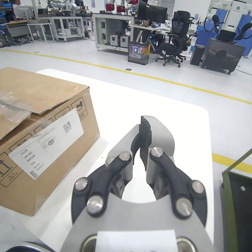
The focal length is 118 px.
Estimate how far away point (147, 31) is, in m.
2.803
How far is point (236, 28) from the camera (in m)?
2.675
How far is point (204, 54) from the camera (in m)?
3.003
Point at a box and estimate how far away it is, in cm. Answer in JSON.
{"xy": [37, 138], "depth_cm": 18.4}
